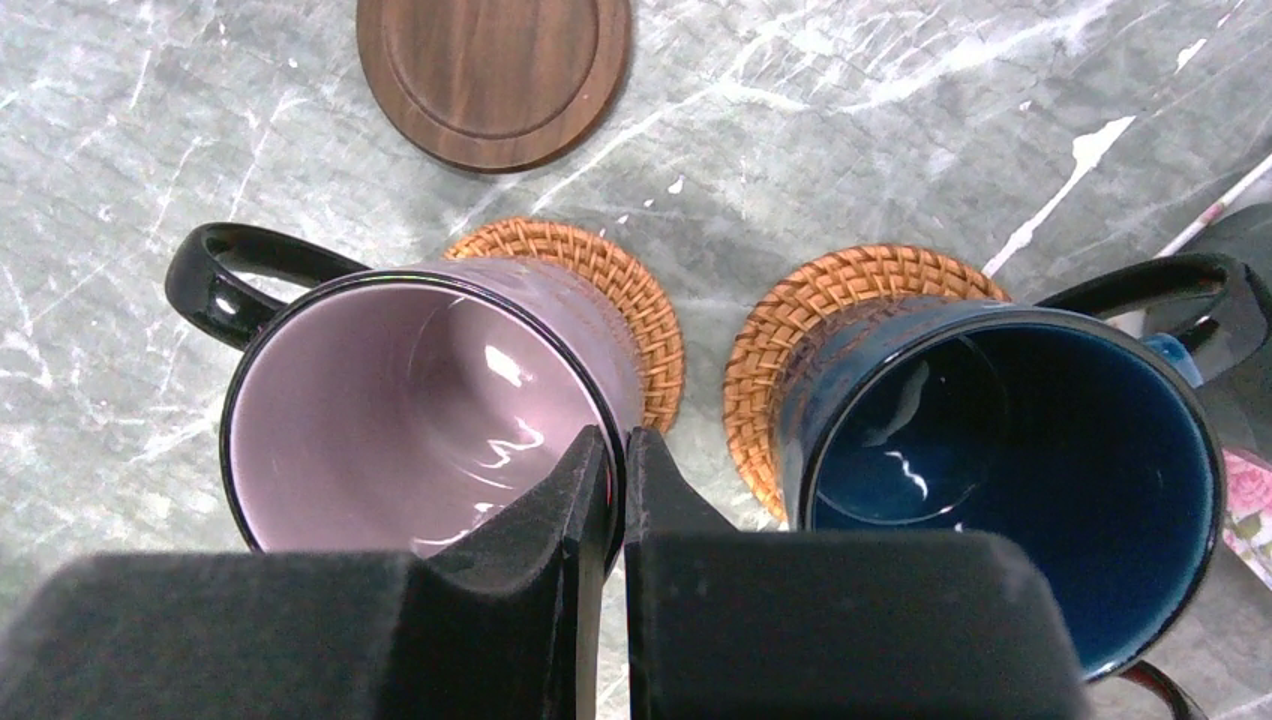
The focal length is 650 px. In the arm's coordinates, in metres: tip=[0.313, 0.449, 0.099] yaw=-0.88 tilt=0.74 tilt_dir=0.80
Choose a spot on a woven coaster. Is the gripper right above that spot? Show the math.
Woven coaster: pixel (636, 300)
Where the gripper would land: (653, 379)
Error right in the image ≈ -0.006 m
Error up in the image ≈ 0.027 m
Image right, in the arm's axes = (cos(yaw), sin(yaw)) = (cos(-0.88), sin(-0.88)) = (0.637, -0.771)
Image up, in the arm's axes = (-sin(yaw), cos(yaw)) = (0.771, 0.637)
Move = error right · image right + error up · image up = -0.006 · (0.637, -0.771) + 0.027 · (0.771, 0.637) = (0.017, 0.022) m
Target = tip + move = (0.313, 0.449) + (0.017, 0.022) = (0.330, 0.471) m
Distance to move = √(0.017² + 0.022²) = 0.028 m
Lined up (within 0.02 m)? 0.028 ≥ 0.02, so no
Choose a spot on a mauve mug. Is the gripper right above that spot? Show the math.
Mauve mug: pixel (405, 407)
Where the gripper would land: (653, 379)
Error right in the image ≈ -0.069 m
Error up in the image ≈ -0.002 m
Image right, in the arm's axes = (cos(yaw), sin(yaw)) = (cos(-0.88), sin(-0.88)) = (0.637, -0.771)
Image up, in the arm's axes = (-sin(yaw), cos(yaw)) = (0.771, 0.637)
Move = error right · image right + error up · image up = -0.069 · (0.637, -0.771) + (-0.002) · (0.771, 0.637) = (-0.045, 0.052) m
Target = tip + move = (0.313, 0.449) + (-0.045, 0.052) = (0.268, 0.501) m
Distance to move = √((-0.045)² + 0.052²) = 0.069 m
Lined up (within 0.02 m)? 0.069 ≥ 0.02, so no
